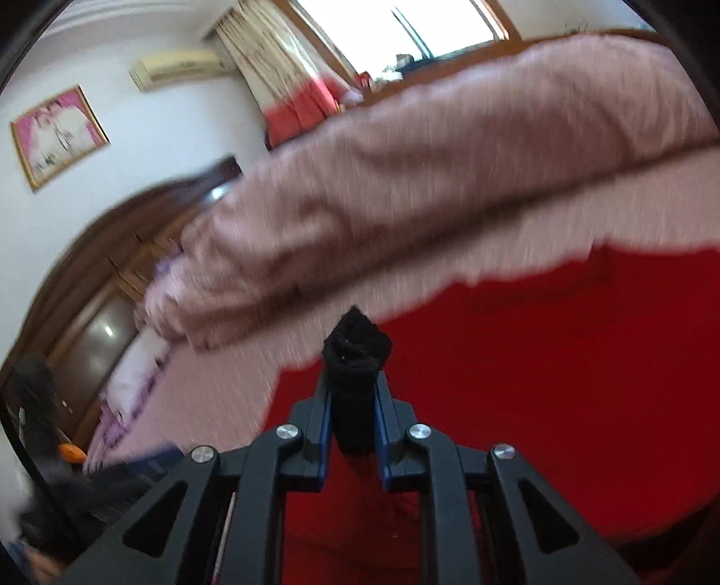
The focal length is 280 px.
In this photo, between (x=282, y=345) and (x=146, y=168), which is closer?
(x=282, y=345)

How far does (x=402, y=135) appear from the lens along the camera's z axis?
0.247 m

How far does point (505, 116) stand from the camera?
19.8 cm

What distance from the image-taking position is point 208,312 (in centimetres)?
46.1

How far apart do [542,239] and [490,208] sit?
9.0 cm

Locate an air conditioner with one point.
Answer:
[179,67]

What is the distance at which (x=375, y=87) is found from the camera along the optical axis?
1540 millimetres

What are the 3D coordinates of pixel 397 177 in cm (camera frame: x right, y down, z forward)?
(5.2, -13.9, 26.8)

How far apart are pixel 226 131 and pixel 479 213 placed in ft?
7.166

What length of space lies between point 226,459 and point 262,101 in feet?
8.731

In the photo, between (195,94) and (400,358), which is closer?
(400,358)

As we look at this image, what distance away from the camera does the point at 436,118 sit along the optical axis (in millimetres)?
227

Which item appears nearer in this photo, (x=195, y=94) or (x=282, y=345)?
(x=282, y=345)

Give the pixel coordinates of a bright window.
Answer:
(405, 22)

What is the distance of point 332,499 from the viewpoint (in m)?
0.142

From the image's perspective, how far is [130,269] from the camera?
39.10 inches

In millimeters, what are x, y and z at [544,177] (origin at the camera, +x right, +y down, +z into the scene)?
(222, -146, 227)

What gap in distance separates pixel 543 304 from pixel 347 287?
239mm

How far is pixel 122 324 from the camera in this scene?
882mm
